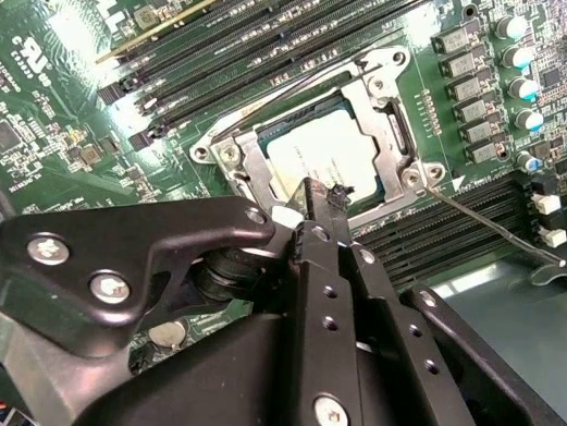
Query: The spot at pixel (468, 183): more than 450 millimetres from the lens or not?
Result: No
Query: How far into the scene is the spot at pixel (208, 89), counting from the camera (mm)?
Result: Its depth is about 182 millimetres.
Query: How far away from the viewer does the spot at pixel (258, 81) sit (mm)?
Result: Roughly 181 millimetres.
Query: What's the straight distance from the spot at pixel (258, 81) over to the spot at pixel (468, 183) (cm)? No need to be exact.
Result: Close to 11 centimetres.
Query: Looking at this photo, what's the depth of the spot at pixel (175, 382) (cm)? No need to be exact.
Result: Approximately 6 centimetres.
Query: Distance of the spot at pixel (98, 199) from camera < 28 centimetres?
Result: Yes
